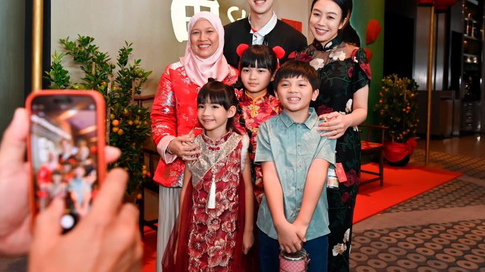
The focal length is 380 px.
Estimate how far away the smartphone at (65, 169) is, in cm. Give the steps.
Edge pixels: (63, 89), (66, 232)
Physical size across the view ≈ 19.1 cm
Size in pixels = √((66 − 63)² + (232 − 89)²) = 143 px
Depth = focal length × physical size / size in pixels = 380 × 19.1 / 143 = 50.8 cm
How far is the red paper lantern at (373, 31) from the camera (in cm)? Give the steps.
Edge pixels: (375, 19), (368, 44)
Physical size across the view ≈ 37.3 cm
Size in pixels = √((375 − 368)² + (44 − 19)²) = 26 px
Depth = focal length × physical size / size in pixels = 380 × 37.3 / 26 = 545.2 cm
